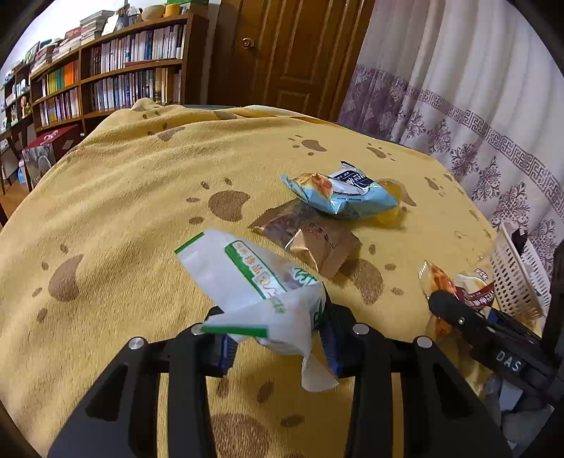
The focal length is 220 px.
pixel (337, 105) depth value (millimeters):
1120
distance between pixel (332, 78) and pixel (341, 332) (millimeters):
1353
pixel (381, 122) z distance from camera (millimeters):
824
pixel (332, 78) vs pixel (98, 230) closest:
pixel (98, 230)
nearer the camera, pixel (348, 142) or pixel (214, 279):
pixel (214, 279)
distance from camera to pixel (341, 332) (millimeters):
76
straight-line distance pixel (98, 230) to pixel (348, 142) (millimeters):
412
